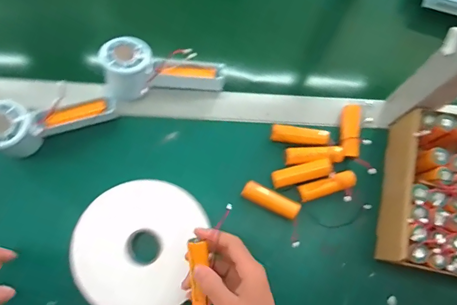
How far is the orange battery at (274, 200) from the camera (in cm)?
45.6
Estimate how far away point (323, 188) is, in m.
0.454
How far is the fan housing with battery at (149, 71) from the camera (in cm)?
46.9
